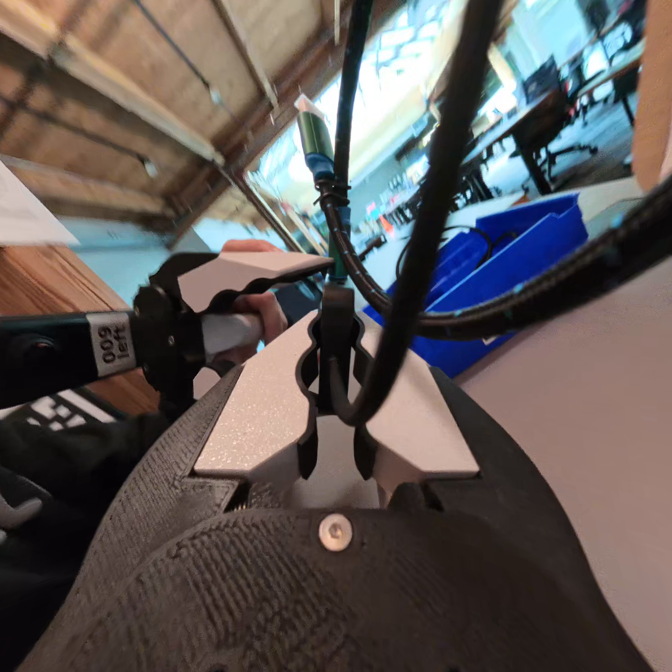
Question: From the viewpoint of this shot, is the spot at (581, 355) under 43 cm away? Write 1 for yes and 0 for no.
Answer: 1

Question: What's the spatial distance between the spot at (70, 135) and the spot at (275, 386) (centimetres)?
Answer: 433.7 cm

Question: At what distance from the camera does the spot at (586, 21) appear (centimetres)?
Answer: 190.3 cm

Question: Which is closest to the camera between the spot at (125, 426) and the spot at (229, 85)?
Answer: The spot at (125, 426)

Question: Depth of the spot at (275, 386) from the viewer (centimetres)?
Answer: 8.6 cm

